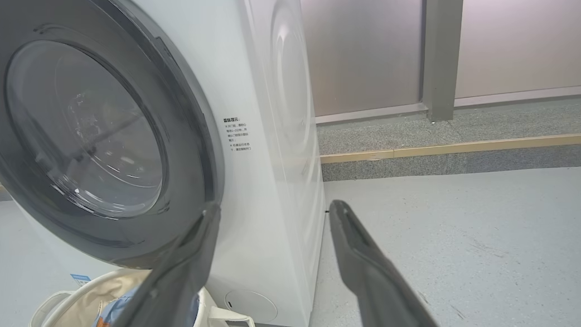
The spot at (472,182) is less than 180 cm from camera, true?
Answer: yes
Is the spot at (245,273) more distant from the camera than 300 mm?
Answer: yes
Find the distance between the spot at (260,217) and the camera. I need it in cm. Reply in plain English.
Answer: The camera sees the spot at (260,217) at a depth of 43.8 cm.
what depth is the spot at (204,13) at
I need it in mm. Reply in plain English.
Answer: The camera is separated from the spot at (204,13) by 314 mm.
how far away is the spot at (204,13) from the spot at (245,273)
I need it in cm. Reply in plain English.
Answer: The distance of the spot at (245,273) from the spot at (204,13) is about 42.9 cm.
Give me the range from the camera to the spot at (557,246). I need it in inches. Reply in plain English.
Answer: The distance between the lens and the spot at (557,246) is 28.1 in.
